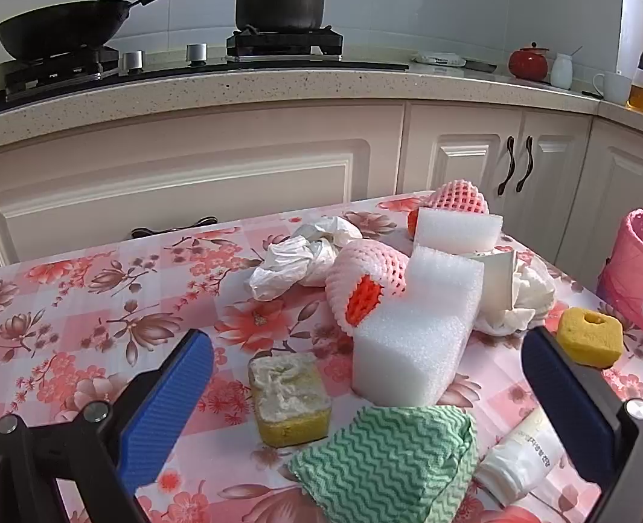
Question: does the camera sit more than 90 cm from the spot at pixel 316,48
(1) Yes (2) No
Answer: 2

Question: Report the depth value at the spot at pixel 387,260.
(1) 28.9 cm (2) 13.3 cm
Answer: 1

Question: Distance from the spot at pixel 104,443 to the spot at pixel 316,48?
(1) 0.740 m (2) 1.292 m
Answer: 1

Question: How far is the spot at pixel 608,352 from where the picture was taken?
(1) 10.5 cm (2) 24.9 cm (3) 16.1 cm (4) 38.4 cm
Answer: 2

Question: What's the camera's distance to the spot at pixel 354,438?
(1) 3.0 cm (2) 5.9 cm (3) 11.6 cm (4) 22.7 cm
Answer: 4

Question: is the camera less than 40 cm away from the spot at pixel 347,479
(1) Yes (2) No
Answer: 1

